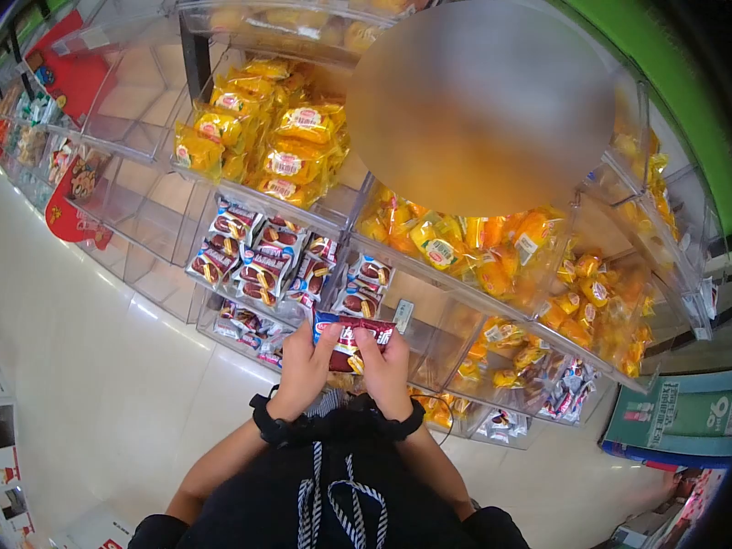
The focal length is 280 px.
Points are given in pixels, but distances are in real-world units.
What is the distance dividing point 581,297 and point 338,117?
63.4 centimetres

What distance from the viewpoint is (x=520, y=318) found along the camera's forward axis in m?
0.375

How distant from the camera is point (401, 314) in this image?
26.91 inches

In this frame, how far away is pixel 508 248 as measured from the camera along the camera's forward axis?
0.442m

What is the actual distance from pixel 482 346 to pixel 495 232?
0.359 metres

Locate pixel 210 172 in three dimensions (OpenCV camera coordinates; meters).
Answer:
(-0.208, -0.141, 0.321)

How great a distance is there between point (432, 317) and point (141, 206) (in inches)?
34.97

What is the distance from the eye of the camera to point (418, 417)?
304 mm

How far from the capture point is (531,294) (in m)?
0.478

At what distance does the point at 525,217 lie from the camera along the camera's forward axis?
1.326 feet

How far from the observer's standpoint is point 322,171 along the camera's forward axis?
15.06 inches

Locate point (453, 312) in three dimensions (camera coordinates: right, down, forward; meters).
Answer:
(0.222, 0.095, 0.686)

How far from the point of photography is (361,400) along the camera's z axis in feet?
1.125

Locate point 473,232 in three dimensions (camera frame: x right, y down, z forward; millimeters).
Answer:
(170, -66, 417)

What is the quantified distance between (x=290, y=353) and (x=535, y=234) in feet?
1.268

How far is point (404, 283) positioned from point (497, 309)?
1.102 ft

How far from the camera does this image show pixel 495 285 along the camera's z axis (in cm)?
40.6

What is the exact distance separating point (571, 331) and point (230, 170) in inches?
27.39
